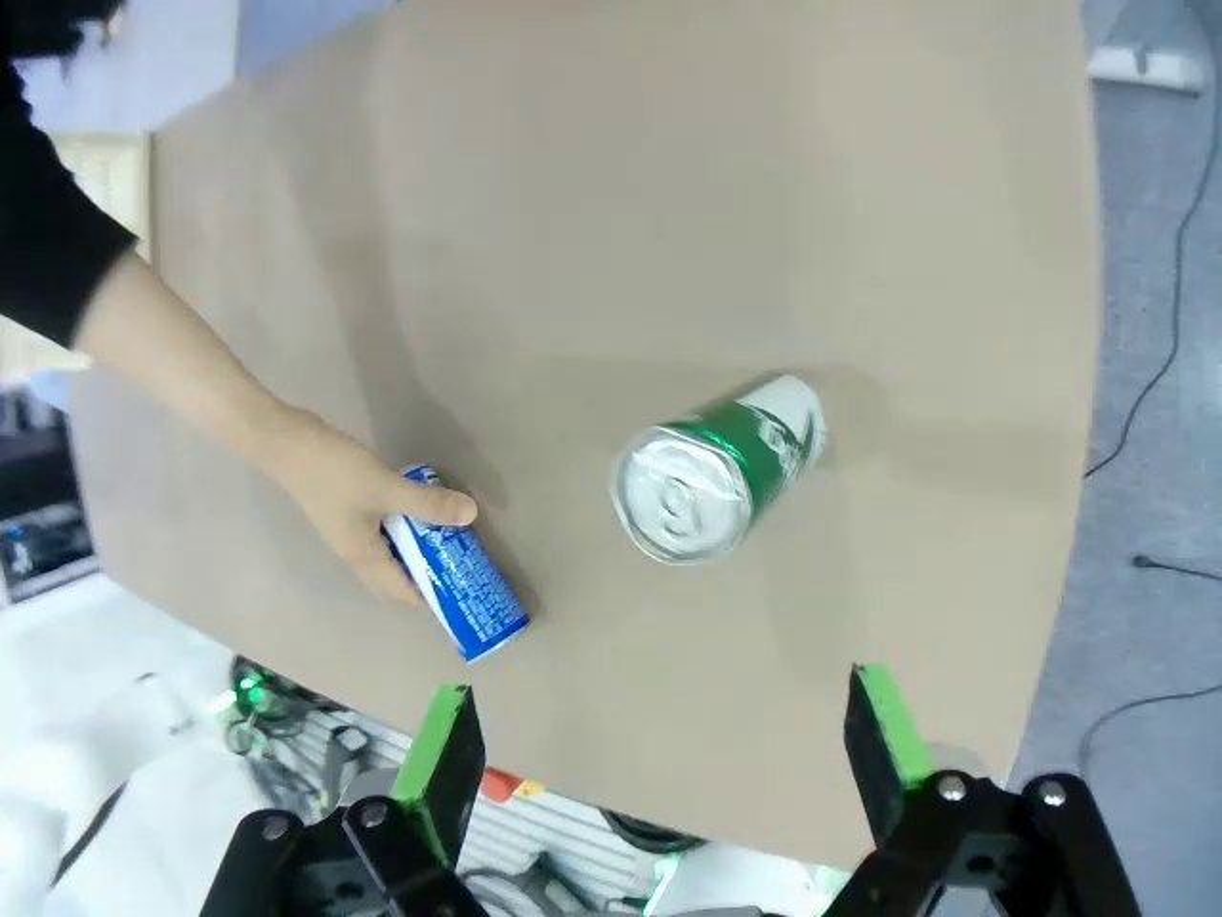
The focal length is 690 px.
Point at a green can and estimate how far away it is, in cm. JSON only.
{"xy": [716, 469], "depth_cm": 23.3}
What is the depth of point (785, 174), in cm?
30.7
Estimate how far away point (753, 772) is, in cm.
42.0
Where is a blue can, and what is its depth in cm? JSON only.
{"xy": [459, 583], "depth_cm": 44.5}
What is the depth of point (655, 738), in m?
0.45
